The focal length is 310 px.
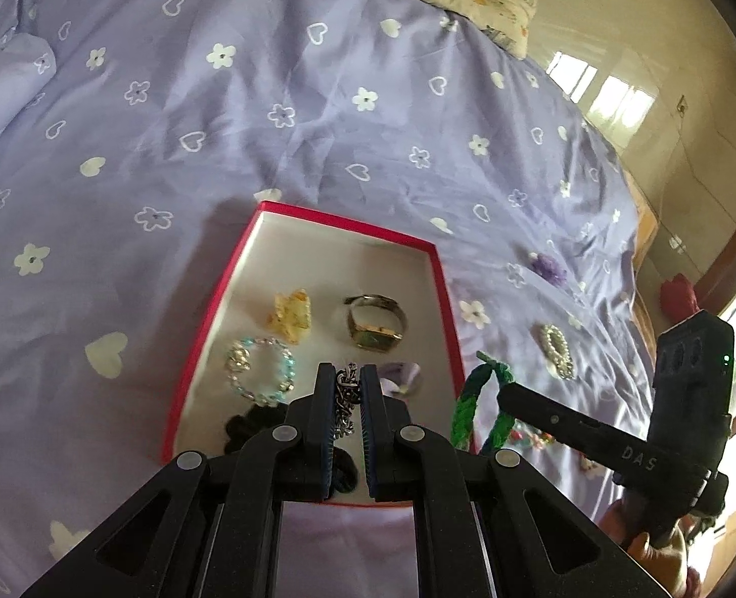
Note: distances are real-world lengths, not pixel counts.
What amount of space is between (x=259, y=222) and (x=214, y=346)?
0.158 m

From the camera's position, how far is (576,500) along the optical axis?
22.2 cm

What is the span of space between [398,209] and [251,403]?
320mm

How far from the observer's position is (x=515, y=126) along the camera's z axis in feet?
1.666

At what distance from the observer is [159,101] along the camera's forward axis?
0.307m

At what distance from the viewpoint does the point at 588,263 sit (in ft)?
2.162

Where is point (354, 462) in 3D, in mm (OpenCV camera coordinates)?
(-8, 108, 186)

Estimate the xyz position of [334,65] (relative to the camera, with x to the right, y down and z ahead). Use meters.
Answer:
(-0.045, -0.358, 0.380)

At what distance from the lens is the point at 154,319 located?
0.202 meters

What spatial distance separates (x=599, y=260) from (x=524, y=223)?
12.30 inches

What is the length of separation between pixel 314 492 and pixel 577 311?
1.946ft

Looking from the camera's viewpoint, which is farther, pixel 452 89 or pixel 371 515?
pixel 452 89

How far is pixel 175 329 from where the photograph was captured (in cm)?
20.7

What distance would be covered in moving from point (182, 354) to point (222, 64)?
16.13 inches

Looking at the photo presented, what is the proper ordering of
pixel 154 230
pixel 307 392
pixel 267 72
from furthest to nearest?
1. pixel 267 72
2. pixel 154 230
3. pixel 307 392

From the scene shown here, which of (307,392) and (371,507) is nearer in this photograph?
(371,507)

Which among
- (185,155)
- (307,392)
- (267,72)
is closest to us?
(307,392)

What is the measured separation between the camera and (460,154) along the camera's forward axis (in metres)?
0.532

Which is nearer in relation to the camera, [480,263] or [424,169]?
[480,263]

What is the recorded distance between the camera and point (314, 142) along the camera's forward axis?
42.1cm

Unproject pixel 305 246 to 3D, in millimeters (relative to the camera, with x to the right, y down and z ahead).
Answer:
(-67, -57, 331)

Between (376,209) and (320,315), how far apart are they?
19.1 centimetres

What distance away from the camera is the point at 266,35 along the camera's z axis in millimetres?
317
